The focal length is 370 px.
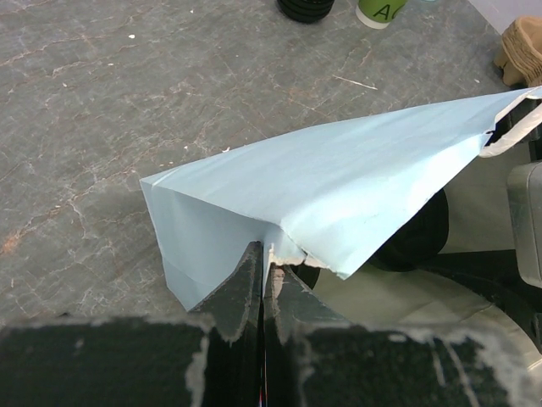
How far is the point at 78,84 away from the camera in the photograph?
1.369 ft

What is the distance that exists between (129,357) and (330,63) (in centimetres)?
55.8

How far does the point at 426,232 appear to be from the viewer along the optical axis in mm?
266

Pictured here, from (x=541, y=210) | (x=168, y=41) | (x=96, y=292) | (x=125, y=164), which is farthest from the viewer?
(x=168, y=41)

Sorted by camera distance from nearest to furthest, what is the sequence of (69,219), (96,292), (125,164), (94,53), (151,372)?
(151,372) → (96,292) → (69,219) → (125,164) → (94,53)

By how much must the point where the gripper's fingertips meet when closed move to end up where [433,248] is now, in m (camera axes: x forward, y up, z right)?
(0.118, -0.013, 0.122)

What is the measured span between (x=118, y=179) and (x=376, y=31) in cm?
46.8

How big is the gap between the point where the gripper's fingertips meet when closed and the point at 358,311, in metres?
0.150

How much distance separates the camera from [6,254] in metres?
0.323

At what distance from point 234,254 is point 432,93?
509 mm

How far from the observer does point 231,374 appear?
5.0 cm

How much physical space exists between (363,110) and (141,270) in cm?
35.7

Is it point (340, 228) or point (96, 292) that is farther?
point (96, 292)

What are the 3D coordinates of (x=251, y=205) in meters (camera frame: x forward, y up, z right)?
(0.146, -0.001, -0.008)

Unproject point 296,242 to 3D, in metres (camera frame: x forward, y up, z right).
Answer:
(0.119, -0.012, 0.008)

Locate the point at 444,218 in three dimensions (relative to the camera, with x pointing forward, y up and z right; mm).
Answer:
(268, -11, 127)

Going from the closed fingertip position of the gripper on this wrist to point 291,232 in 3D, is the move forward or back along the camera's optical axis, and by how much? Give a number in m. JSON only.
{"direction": "back", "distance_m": 0.029}

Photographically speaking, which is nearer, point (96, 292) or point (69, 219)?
point (96, 292)

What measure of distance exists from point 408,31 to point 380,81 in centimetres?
14.8

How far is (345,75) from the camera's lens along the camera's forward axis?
1.743 feet

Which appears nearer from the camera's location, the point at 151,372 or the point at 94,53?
the point at 151,372

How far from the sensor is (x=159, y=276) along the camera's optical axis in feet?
1.141

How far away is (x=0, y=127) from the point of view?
0.372 metres

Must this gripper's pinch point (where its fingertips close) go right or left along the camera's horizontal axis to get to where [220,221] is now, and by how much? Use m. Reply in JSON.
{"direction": "left", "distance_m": 0.021}

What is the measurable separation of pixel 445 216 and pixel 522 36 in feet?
1.552

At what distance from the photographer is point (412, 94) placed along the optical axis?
550 mm

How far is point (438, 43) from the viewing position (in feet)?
2.042
